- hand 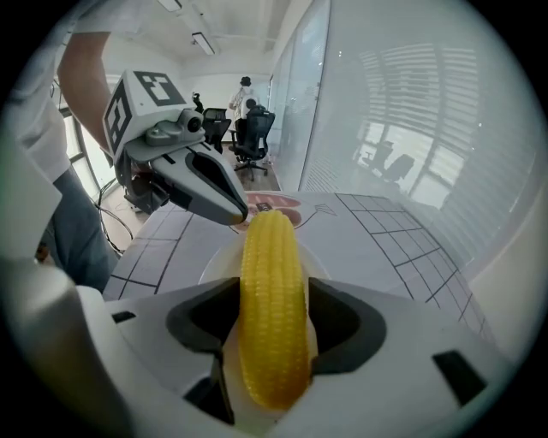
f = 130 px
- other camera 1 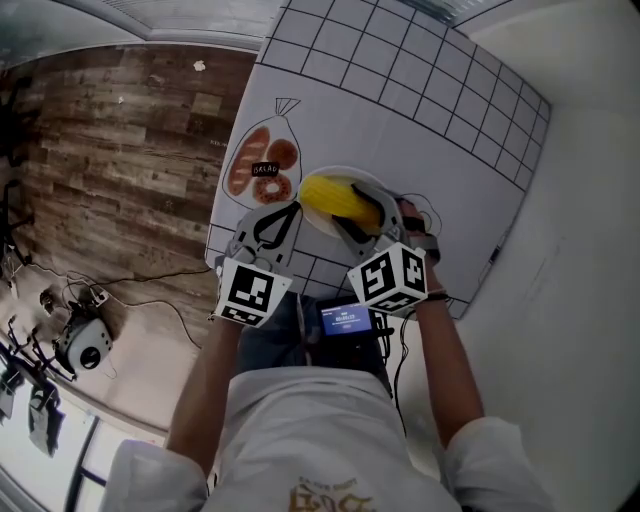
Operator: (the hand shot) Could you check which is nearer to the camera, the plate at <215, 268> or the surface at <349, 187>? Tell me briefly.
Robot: The plate at <215, 268>, I think.
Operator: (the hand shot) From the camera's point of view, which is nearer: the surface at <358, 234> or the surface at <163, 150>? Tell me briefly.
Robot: The closer one is the surface at <163, 150>.
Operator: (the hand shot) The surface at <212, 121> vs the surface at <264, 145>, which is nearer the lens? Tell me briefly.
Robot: Going with the surface at <212, 121>.
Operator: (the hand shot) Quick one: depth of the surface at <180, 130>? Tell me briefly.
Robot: 98 mm, roughly.
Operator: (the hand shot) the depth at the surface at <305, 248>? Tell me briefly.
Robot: Around 150 mm.
